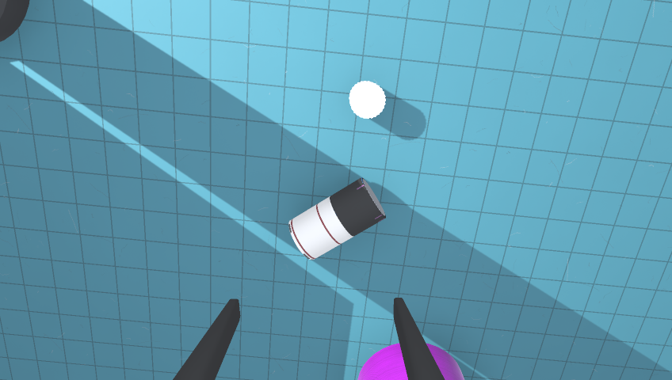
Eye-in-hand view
Question: Can you tell if the battery near (336, 219) is more than 6 inches away from the camera?
Answer: yes

Question: For this image, determine the depth of the cap near (367, 99). (Unit: inches) Digits only.
Answer: 9.3

Question: Estimate the distance from the camera to the spot at pixel (6, 367). (Unit: inches) Digits only.
Answer: 13.3

Question: Measure the straight-line distance from the cap near (367, 99) to the battery near (336, 219). (Unit: inches) Digits only.
Answer: 3.2

Question: the spot at pixel (231, 161) vs the spot at pixel (37, 342), which is further away
Answer: spot at pixel (37, 342)

Question: Say which is nearer to the lens: the spot at pixel (410, 279) or the spot at pixel (120, 98).
Answer: spot at pixel (120, 98)

Question: Depth to the spot at pixel (630, 306), please. (Unit: inches) Digits only.
Answer: 12.1

